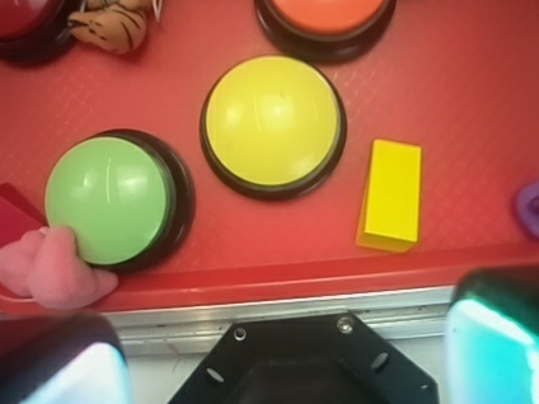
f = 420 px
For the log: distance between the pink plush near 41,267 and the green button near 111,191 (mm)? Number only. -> 53
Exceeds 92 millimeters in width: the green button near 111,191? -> no
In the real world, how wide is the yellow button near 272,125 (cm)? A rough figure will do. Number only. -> 8
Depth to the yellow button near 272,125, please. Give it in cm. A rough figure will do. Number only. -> 23
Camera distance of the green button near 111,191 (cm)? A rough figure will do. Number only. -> 22
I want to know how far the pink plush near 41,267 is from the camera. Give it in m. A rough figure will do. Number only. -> 0.21
